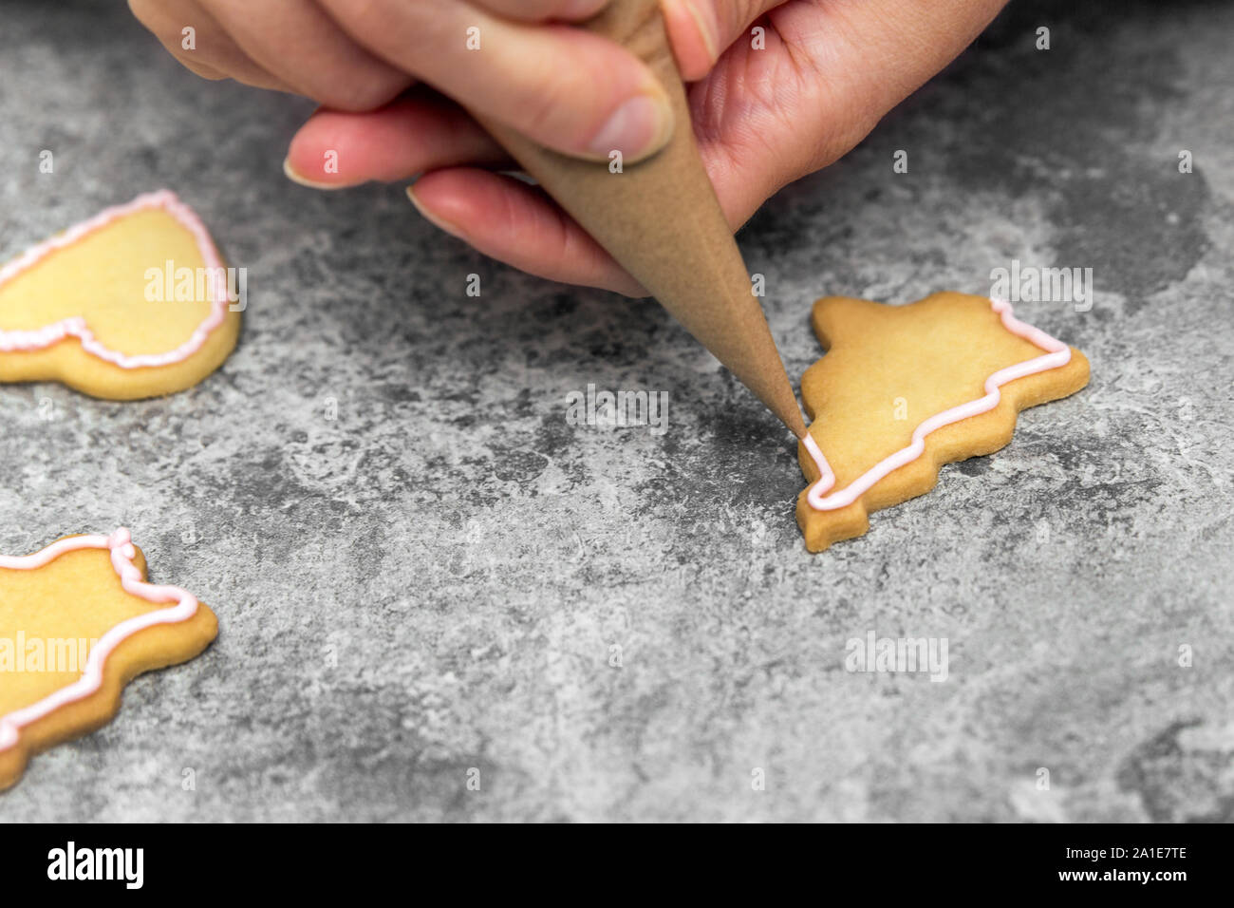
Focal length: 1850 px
Depth of the baked sugar cookie at (913, 399) from the viewer?

15.1 in

Quick one: depth of the spot at pixel (400, 286)?

17.0 in

Where along the depth axis is the spot at pixel (747, 722), counting from the camera?

13.6 in

Straight-line distance, the spot at pixel (400, 286) to the baked sugar cookie at (913, 399)?

4.9 in

Let me know the depth of the spot at pixel (324, 379).

16.1 in

Along the viewing direction, how far away is the spot at pixel (1114, 163)?

17.4 in

how far the spot at pixel (1114, 163) from the spot at pixel (747, 722)

7.1 in

